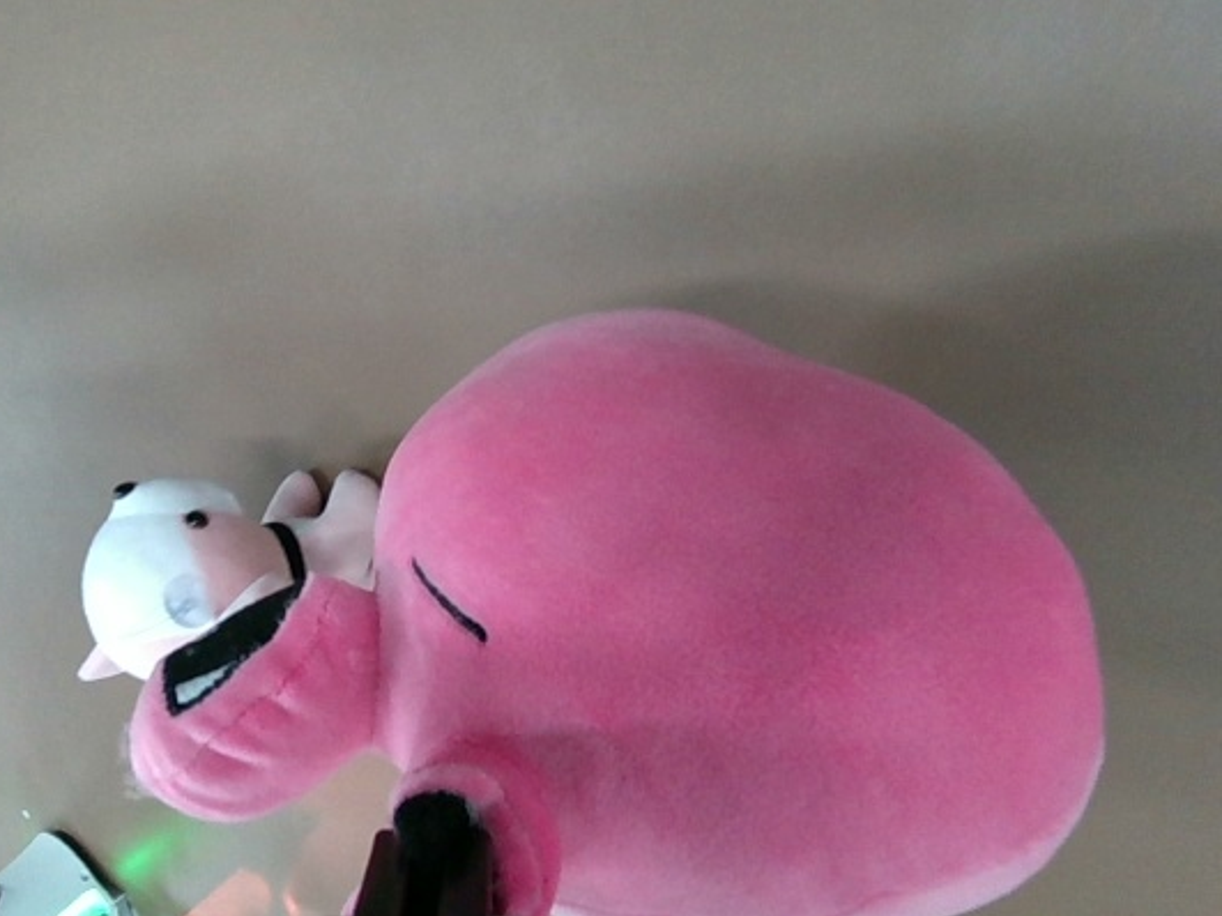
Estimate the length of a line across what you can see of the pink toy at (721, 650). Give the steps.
True size ≈ 15.6 cm
Edges: (375, 544), (1096, 766)
Apparent size = √((1096 − 375)² + (766 − 544)²) = 754 px
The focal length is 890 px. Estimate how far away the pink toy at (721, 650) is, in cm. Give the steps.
Depth = focal length × true size / apparent size = 890 × 15.6 / 754 = 18.4 cm
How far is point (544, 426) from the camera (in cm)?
19.5
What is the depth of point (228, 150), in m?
0.499
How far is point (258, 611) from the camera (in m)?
0.181
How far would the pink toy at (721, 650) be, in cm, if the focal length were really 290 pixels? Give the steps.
Depth = focal length × true size / apparent size = 290 × 15.6 / 754 = 6.0 cm
